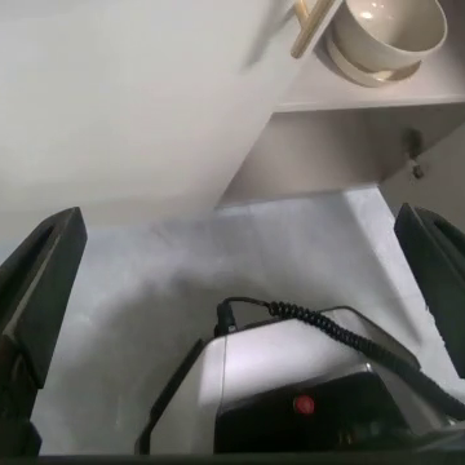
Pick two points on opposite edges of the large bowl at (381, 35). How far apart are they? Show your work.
Real span: about 13.8 cm
Endpoints: (336, 35), (446, 35)
Apparent span = 446 - 336 = 110 px
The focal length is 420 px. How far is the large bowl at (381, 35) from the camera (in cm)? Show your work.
Distance from the camera = focal length * real span / apparent span = 420 * 13.8 / 110 = 52.7 cm
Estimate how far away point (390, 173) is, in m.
0.849
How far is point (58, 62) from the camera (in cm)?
31.8
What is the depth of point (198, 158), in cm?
53.7
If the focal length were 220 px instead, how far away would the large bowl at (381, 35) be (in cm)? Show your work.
Distance from the camera = focal length * real span / apparent span = 220 * 13.8 / 110 = 27.6 cm
